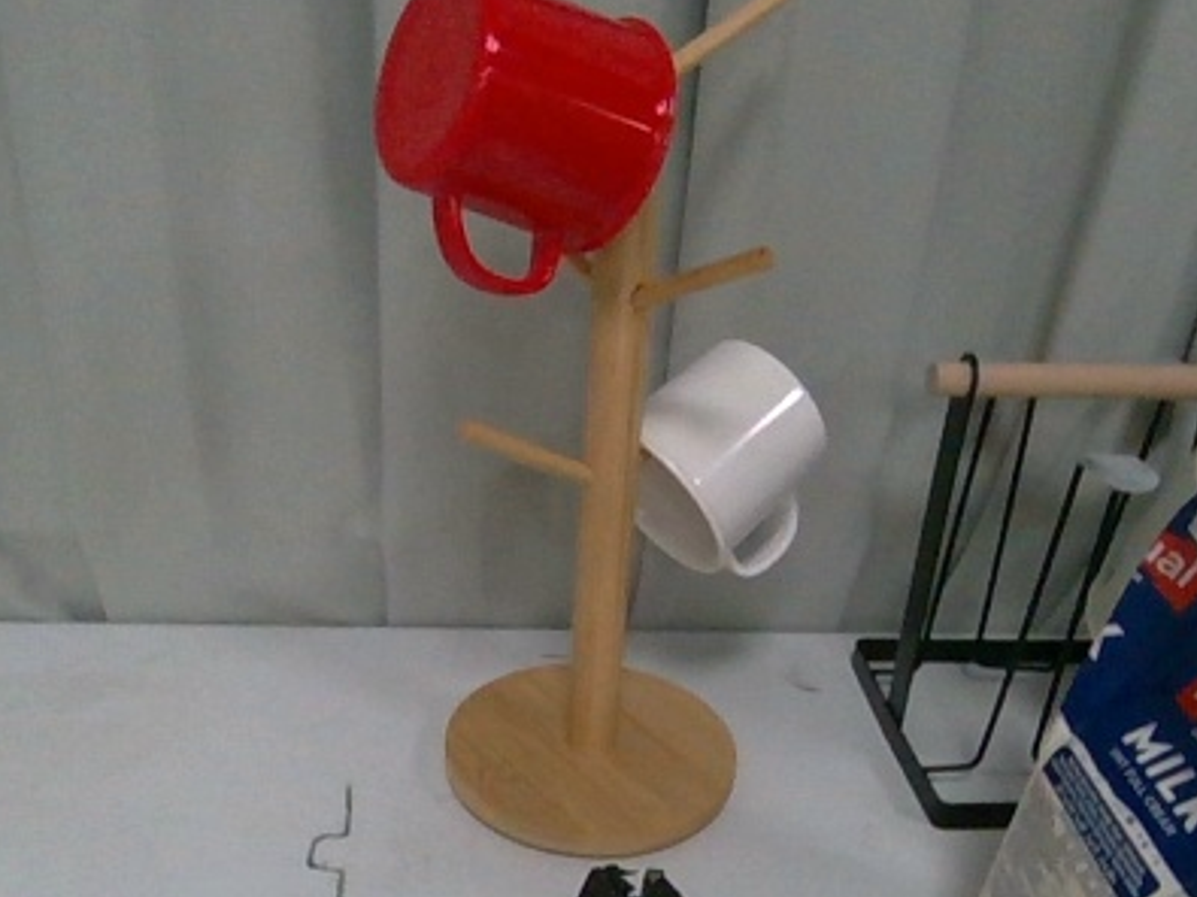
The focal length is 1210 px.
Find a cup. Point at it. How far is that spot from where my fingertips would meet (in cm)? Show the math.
Where the fingertips would meet: at (600, 879), depth ≈ 10.2 cm
Cup: at (525, 107), depth ≈ 34.4 cm
Forward = object depth − fingertip depth = 34.4 − 10.2 = 24.2 cm
Right of the fingertips ≈ 0.0 cm
Down from the fingertips ≈ -16.9 cm
Straight-line distance = √(forward² + right² + down²) = √(24.2² + 0.0² + (-16.9)²) = 29.5 cm
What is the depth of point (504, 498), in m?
0.568
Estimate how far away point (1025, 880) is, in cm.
38.3
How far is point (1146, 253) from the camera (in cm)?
49.8
